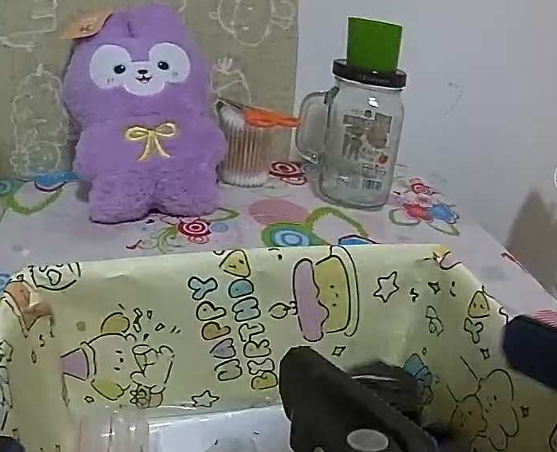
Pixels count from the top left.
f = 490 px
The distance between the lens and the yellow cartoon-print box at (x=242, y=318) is 0.205 meters.
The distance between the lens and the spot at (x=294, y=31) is 0.541 meters.
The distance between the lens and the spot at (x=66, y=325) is 0.180 meters.
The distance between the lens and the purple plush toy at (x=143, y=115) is 0.405 meters.
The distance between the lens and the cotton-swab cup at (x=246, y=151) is 0.495 meters.
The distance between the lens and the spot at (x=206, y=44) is 0.514 meters.
